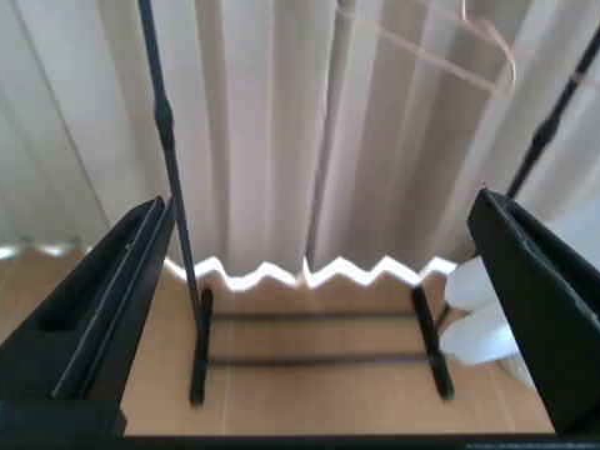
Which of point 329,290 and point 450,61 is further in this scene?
point 329,290

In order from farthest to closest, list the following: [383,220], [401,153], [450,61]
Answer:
1. [383,220]
2. [401,153]
3. [450,61]

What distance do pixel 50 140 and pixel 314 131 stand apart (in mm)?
724

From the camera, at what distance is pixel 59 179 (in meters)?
1.223

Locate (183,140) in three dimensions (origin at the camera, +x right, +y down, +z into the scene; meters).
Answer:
(-0.304, -0.220, 1.054)

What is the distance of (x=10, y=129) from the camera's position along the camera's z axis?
1077mm

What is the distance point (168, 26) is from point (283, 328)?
3.121ft

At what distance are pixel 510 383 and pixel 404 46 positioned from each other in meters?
1.064

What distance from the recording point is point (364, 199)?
50.07 inches

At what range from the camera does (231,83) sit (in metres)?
0.923

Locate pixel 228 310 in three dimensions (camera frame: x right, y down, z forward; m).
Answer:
(-0.248, 0.296, 1.403)

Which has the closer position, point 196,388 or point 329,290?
point 196,388

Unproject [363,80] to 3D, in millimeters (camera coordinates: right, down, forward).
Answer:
(150, -342, 968)

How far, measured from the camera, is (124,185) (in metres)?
1.166

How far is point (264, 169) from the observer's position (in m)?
1.148

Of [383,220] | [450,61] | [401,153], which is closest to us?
[450,61]

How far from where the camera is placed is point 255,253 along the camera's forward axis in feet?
4.587

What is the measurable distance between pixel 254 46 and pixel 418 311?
1023 mm

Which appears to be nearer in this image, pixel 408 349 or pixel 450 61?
pixel 450 61

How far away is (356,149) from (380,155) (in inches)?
2.72

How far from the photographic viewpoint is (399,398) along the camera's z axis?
1233mm

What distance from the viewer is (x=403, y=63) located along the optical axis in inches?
36.99

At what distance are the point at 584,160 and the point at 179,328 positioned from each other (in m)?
1.339
